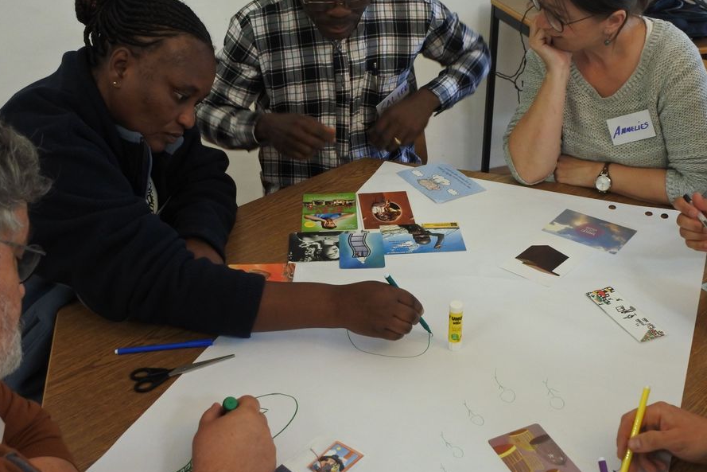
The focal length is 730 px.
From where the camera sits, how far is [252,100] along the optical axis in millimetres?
2304

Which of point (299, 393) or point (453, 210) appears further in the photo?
point (453, 210)

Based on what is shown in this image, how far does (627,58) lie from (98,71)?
1315mm

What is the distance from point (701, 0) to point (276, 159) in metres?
2.18

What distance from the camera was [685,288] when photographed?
1.44m

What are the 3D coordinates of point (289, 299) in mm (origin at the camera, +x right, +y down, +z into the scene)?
(-116, 116, 1340)

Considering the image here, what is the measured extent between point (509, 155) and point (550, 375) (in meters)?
0.90

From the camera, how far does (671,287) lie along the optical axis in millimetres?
1447

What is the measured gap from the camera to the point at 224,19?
10.6 ft

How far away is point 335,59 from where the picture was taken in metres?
2.23

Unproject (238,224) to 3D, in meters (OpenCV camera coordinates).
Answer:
(-0.28, -0.03, 1.78)

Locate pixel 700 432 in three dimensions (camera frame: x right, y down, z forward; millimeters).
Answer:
(493, 279, 1026)

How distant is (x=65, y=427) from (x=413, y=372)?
1.86 ft

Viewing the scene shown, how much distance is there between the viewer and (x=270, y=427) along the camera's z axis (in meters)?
1.14

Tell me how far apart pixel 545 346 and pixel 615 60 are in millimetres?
994

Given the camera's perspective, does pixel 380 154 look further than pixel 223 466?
Yes

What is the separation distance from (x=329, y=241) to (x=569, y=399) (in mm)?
682

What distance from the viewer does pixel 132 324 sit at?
141 cm

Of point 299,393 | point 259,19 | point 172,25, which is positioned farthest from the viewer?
point 259,19

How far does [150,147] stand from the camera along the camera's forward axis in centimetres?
165

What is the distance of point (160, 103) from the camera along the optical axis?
4.93 ft

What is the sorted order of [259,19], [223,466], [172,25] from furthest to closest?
[259,19] > [172,25] > [223,466]
